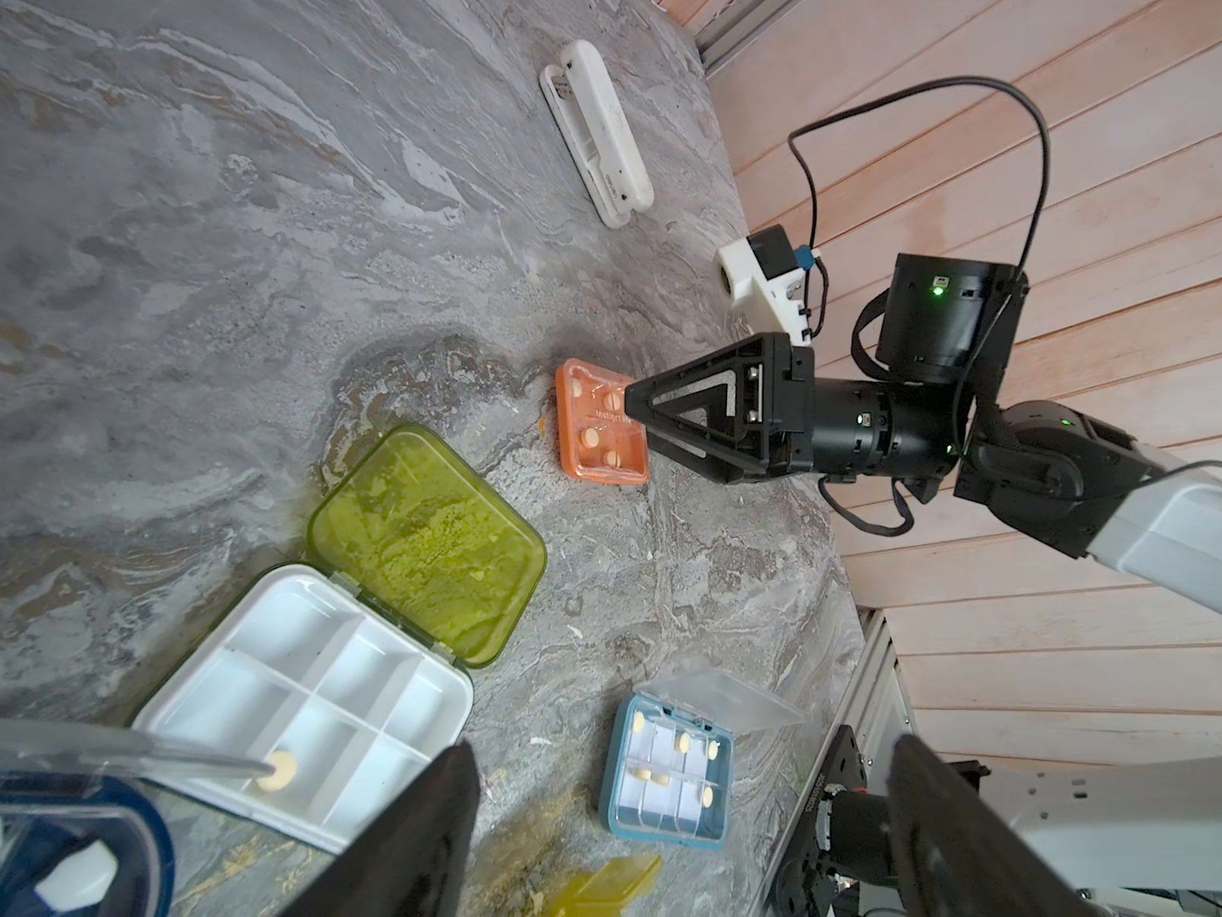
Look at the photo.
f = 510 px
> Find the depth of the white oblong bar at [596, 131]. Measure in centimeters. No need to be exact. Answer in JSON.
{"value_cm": 35}
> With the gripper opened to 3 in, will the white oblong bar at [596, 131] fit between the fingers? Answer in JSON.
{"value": true}
